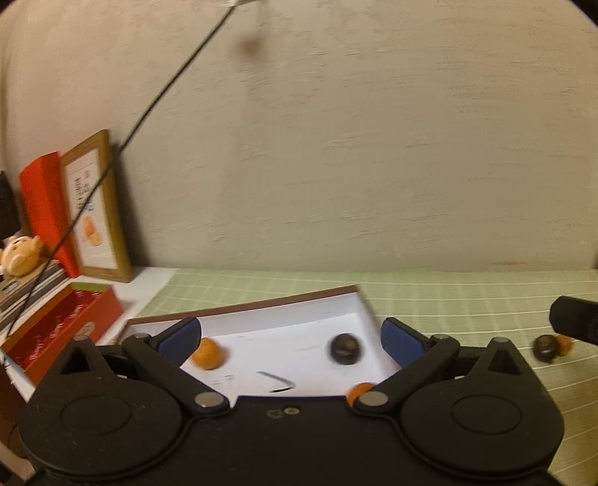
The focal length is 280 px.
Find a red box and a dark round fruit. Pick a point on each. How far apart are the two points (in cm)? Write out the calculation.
Red box: pixel (65, 316), depth ≈ 42.4 cm
Dark round fruit: pixel (345, 350), depth ≈ 28.0 cm
Gap across the image ≈ 53.2 cm
Depth gap = 42.4 - 28.0 = 14.4 cm
Distance = sqrt(gap across the image^2 + depth gap^2) = sqrt(53.2^2 + 14.4^2) = 55.1 cm
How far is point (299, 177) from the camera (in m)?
0.431
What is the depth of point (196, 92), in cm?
40.3
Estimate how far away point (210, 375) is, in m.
0.292
